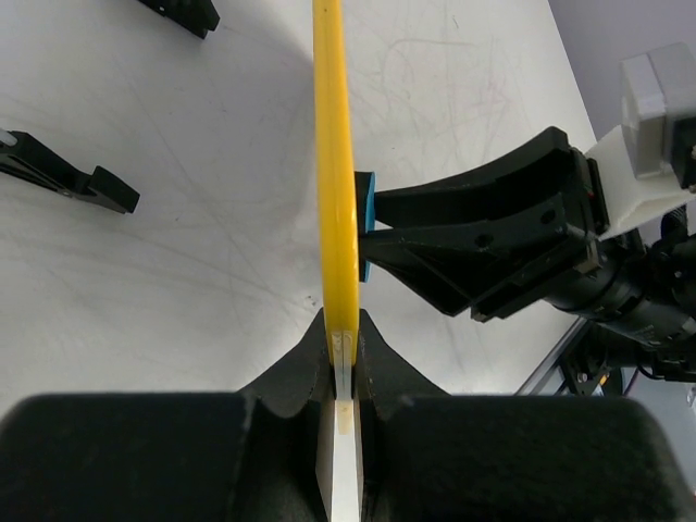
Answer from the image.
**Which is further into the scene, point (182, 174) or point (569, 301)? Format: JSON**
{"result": "point (182, 174)"}

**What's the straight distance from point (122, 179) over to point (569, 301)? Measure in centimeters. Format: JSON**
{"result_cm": 25.8}

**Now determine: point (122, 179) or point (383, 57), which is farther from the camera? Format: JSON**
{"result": "point (383, 57)"}

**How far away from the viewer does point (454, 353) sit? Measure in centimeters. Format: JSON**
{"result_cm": 42.3}

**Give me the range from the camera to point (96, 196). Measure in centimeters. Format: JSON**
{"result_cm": 23.5}

